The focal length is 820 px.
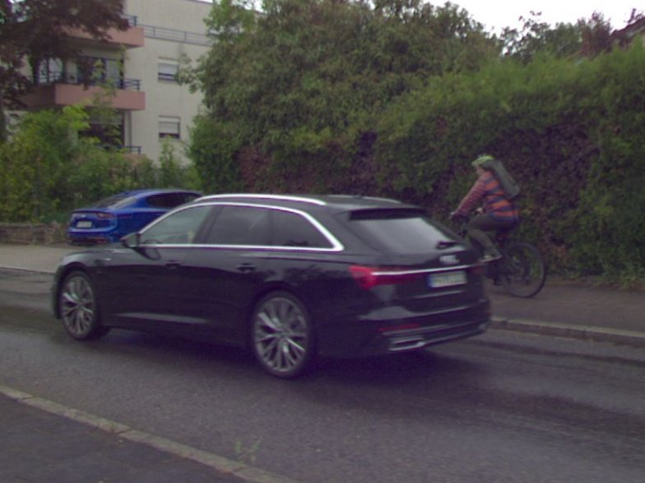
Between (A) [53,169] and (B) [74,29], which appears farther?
(B) [74,29]

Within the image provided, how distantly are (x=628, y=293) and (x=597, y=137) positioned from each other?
6.84 ft

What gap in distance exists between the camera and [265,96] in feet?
50.8

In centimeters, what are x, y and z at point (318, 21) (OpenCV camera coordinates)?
(-7, -444, 1679)

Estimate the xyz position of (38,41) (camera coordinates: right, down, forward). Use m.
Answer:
(-10.55, -7.30, 31.00)

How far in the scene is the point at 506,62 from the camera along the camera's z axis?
1486 cm

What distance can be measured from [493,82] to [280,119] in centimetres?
416

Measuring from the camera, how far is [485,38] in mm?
15542

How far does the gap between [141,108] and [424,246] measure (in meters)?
33.3

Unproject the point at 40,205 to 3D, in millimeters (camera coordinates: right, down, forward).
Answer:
(-7639, -974, 22973)

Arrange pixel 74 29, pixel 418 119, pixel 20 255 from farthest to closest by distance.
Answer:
pixel 74 29 > pixel 20 255 > pixel 418 119

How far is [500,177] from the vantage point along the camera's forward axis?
1001 cm

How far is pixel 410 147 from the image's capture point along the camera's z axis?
12673mm

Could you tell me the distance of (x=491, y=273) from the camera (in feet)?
18.8

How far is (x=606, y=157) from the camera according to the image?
34.3ft

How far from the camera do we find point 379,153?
1318cm

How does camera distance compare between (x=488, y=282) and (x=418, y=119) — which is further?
(x=418, y=119)

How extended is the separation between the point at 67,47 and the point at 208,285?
29.4 meters

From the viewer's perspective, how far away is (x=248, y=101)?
16.1 meters

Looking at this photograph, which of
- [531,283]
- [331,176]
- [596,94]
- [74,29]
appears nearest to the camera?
[531,283]

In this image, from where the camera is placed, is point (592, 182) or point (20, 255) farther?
point (20, 255)

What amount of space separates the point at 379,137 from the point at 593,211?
3.84m

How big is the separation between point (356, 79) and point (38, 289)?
6270mm
